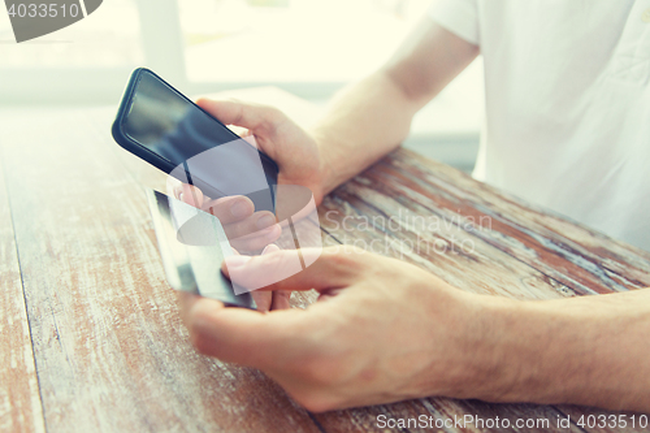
The estimated depth of the black smartphone near [191, 143] from the camera is 32.1 cm.
The distance from the camera to the spot at pixel [364, 155] comes out to 44.0 cm.
The distance from the camera to the spot at pixel [645, 232] comes out to 40.9 cm.
Relative to the spot at pixel [602, 242], the spot at pixel [560, 50] is further back by 9.0 cm.
